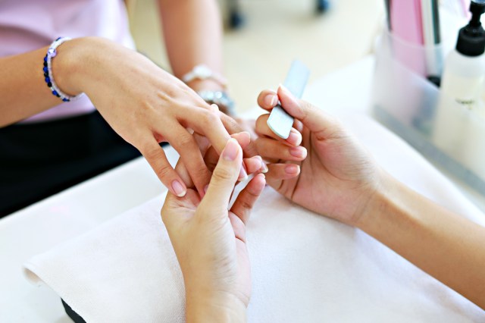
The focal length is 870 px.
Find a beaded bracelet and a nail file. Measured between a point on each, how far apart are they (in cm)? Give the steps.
Beaded bracelet: at (49, 71), depth: about 85.2 cm
Nail file: at (296, 90), depth: about 83.2 cm
Offset in the image plane: about 24.2 cm
Depth offset = 85.2 - 83.2 = 2.0 cm
Distance = sqrt(offset in the image plane^2 + depth offset^2) = sqrt(24.2^2 + 2.0^2) = 24.3 cm
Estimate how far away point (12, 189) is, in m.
0.938
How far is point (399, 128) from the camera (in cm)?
95.7
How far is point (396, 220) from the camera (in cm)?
81.3
